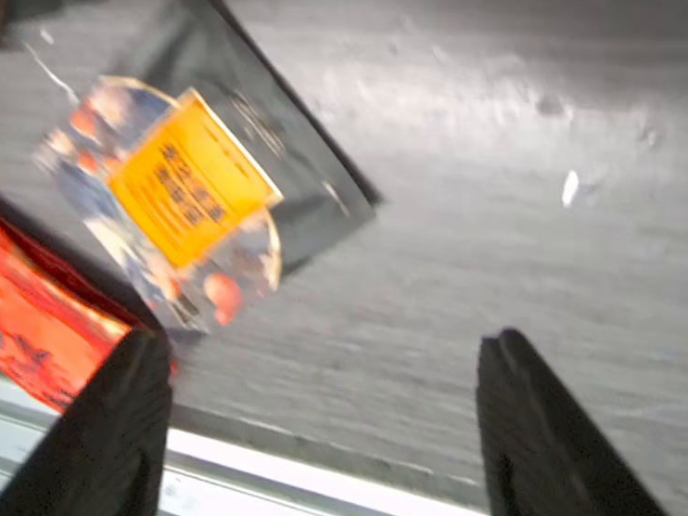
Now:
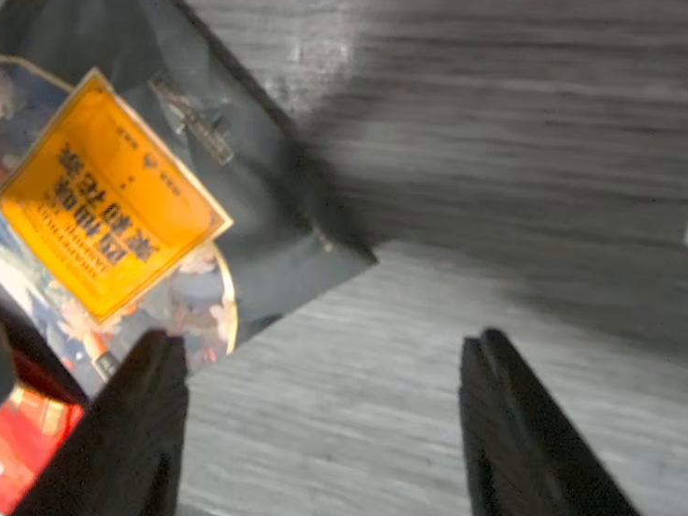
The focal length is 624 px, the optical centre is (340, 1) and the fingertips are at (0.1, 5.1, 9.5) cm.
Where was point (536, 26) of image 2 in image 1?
[473, 72]
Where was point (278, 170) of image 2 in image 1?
[314, 160]
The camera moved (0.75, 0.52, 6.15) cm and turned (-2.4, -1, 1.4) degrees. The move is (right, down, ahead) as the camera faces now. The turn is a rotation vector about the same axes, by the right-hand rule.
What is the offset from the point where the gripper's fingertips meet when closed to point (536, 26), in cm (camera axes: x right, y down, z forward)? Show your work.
In image 1: (473, 72)
Lens distortion: small
Corrected for the turn = (473, 72) rotated by (2.4, 1, -1.4) degrees = (485, 42)
Disparity in x = 485 - 536 = -51 px
Pixels from centre = 485 - 340 = 145 px
Depth = (focal length * move right - pixels from centre * move ahead) / disparity = (624 * 0.75 - 145 * 6.15) / (-51) = (468 - 891.75) / (-51) = -423.75 / (-51) = 8.3 cm
Right of the camera = (x - centre x) * depth / focal length = (536 - 340) * 8.3 / 624 = 2.6 cm
Down from the camera = (y - centre y) * depth / focal length = (26 - 1) * 8.3 / 624 = 0.3 cm
From the fingertips = (right, down, depth) - fingertips = (2.6, 0.3, 8.3) - (0.1, 5.1, 9.5) = (2.5, -4.8, -1.2) cm
Between the fingers? no
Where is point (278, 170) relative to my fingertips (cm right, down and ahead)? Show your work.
In image 1: (314, 160)
Lens distortion: small
Corrected for the turn = (314, 160) rotated by (2.4, 1, -1.4) degrees = (329, 133)
Disparity in x = 329 - 278 = 51 px
Pixels from centre = 329 - 340 = -11 px
Depth = (focal length * move right - pixels from centre * move ahead) / disparity = (624 * 0.75 - (-11) * 6.15) / 51 = (468 - (-67.65)) / 51 = 535.65 / 51 = 10.5 cm
Right of the camera ~ -1.0 cm
Down from the camera ~ 2.7 cm
From the fingertips = (right, down, depth) - fingertips = (-1.0, 2.7, 10.5) - (0.1, 5.1, 9.5) = (-1.1, -2.4, 1.0) cm
Between the fingers? no
